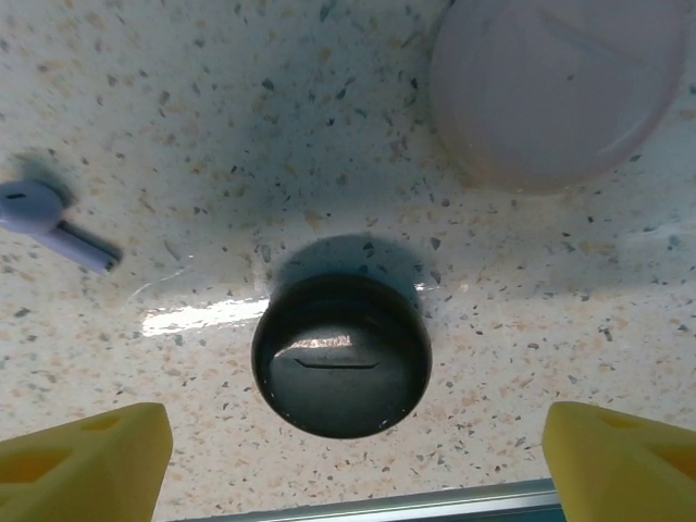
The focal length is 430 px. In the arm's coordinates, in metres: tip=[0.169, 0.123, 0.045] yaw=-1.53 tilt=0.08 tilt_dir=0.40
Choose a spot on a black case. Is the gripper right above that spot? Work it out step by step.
Black case: at (342, 356)
Where the gripper would land: (357, 371)
Offset right in the image ≈ -0.004 m
Offset up in the image ≈ 0.004 m
Image right, in the arm's axes = (cos(yaw), sin(yaw)) = (cos(-1.53), sin(-1.53)) = (0.041, -0.999)
Image up, in the arm's axes = (-sin(yaw), cos(yaw)) = (0.999, 0.041)
Move = offset right × image right + offset up × image up = -0.004 × (0.041, -0.999) + 0.004 × (0.999, 0.041) = (0.004, 0.004) m
Target = tip + move = (0.169, 0.123) + (0.004, 0.004) = (0.173, 0.127) m
Distance to move = √(0.004² + 0.004²) = 0.006 m
Lined up (within 0.02 m)? 0.006 < 0.02, so yes
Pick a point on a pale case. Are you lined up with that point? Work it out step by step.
Pale case: at (555, 87)
Where the gripper would land: (357, 371)
Offset right in the image ≈ 0.042 m
Offset up in the image ≈ 0.067 m
Image right, in the arm's axes = (cos(yaw), sin(yaw)) = (cos(-1.53), sin(-1.53)) = (0.041, -0.999)
Image up, in the arm's axes = (-sin(yaw), cos(yaw)) = (0.999, 0.041)
Move = offset right × image right + offset up × image up = 0.042 × (0.041, -0.999) + 0.067 × (0.999, 0.041) = (0.069, -0.039) m
Target = tip + move = (0.169, 0.123) + (0.069, -0.039) = (0.238, 0.084) m
Distance to move = √(0.069² + (-0.039)²) = 0.079 m
Lined up (within 0.02 m)? 0.079 ≥ 0.02, so no
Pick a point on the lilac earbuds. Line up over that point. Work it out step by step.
Lilac earbuds: at (49, 218)
Where the gripper would land: (357, 371)
Offset right in the image ≈ -0.077 m
Offset up in the image ≈ 0.039 m
Image right, in the arm's axes = (cos(yaw), sin(yaw)) = (cos(-1.53), sin(-1.53)) = (0.041, -0.999)
Image up, in the arm's axes = (-sin(yaw), cos(yaw)) = (0.999, 0.041)
Move = offset right × image right + offset up × image up = -0.077 × (0.041, -0.999) + 0.039 × (0.999, 0.041) = (0.036, 0.079) m
Target = tip + move = (0.169, 0.123) + (0.036, 0.079) = (0.205, 0.202) m
Distance to move = √(0.036² + 0.079²) = 0.087 m
Lined up before the move (within 0.02 m)? 0.087 ≥ 0.02, so no
